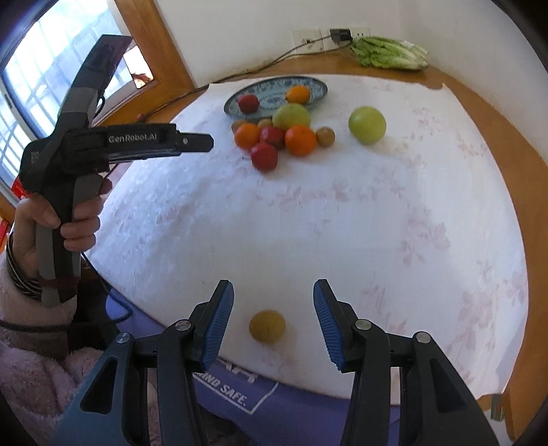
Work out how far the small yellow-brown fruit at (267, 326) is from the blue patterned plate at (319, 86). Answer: Around 0.362 m
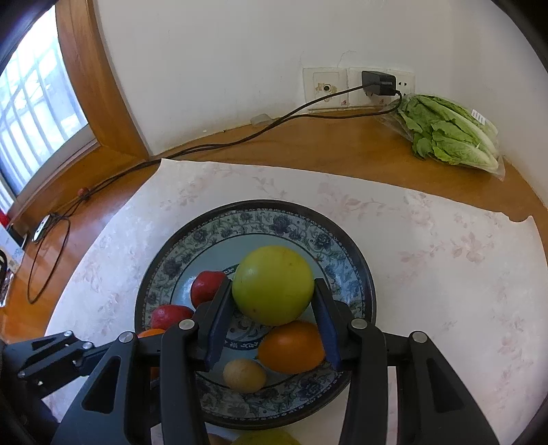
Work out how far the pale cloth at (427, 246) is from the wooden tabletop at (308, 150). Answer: Around 0.197 m
